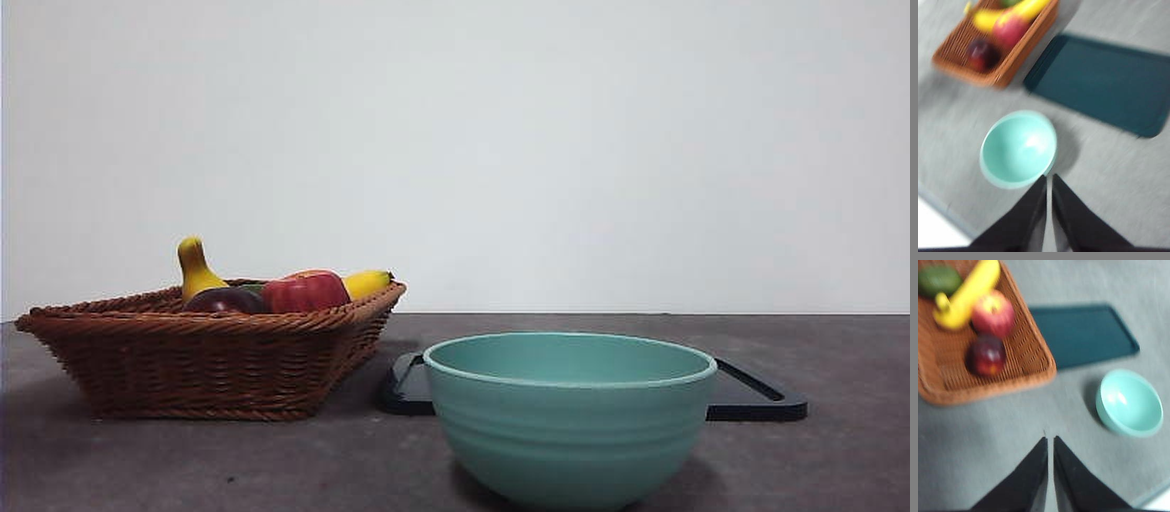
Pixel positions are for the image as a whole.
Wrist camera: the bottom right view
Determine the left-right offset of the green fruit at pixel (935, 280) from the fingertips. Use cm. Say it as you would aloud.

Left by nineteen centimetres

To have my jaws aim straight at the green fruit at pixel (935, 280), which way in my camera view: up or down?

Up

